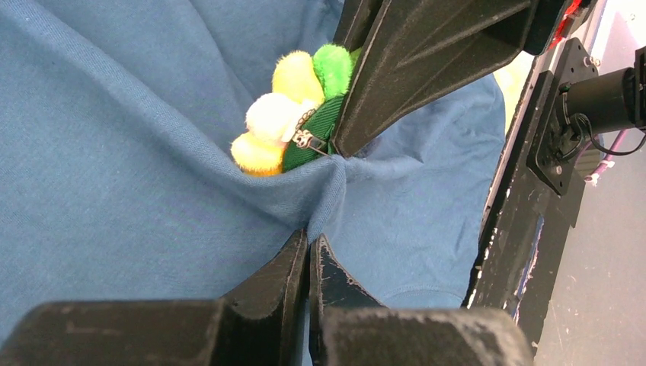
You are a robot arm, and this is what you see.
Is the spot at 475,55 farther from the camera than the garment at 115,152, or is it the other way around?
the garment at 115,152
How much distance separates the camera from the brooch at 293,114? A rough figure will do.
0.10 m
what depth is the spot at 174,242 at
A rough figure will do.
0.17 m
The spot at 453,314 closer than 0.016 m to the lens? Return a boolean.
false
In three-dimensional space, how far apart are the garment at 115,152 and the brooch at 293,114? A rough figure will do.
0.11 m
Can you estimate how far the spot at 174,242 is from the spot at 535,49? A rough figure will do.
0.18 m
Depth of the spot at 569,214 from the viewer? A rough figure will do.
0.38 m
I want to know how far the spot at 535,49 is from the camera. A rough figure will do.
0.12 m
